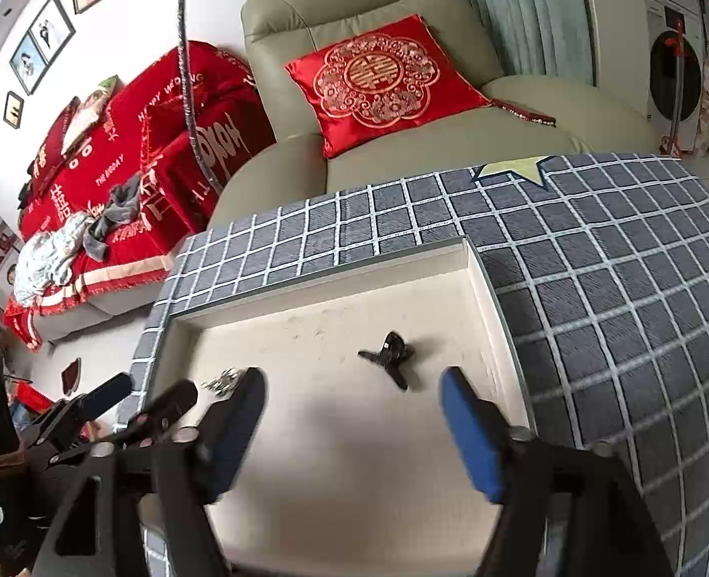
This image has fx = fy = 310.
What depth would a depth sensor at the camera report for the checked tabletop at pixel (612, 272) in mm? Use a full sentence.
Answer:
Judging by eye, the checked tabletop at pixel (612, 272) is 185 mm from the camera.
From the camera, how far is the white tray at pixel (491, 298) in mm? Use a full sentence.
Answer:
The white tray at pixel (491, 298) appears at a camera distance of 179 mm.
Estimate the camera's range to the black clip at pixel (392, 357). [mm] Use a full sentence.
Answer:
The black clip at pixel (392, 357) has a depth from the camera of 199 mm.
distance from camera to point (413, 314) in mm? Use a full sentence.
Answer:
Judging by eye, point (413, 314) is 226 mm from the camera.
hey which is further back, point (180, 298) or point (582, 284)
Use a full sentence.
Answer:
Between point (180, 298) and point (582, 284), the object deeper in the scene is point (180, 298).
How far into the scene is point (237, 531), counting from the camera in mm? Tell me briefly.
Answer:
The camera is separated from point (237, 531) by 159 mm.
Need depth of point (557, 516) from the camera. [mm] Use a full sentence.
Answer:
From where the picture was taken, point (557, 516) is about 110 mm away.
